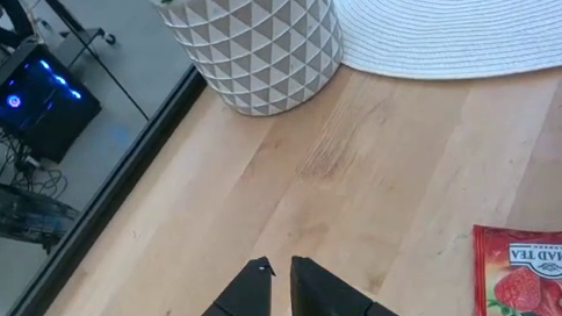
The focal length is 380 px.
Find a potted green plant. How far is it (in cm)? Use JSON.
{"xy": [257, 35], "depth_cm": 27.2}
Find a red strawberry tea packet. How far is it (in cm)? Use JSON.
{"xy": [541, 268], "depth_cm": 18.6}
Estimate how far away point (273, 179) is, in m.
0.304
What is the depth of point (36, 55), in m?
2.102
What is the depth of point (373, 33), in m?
0.338
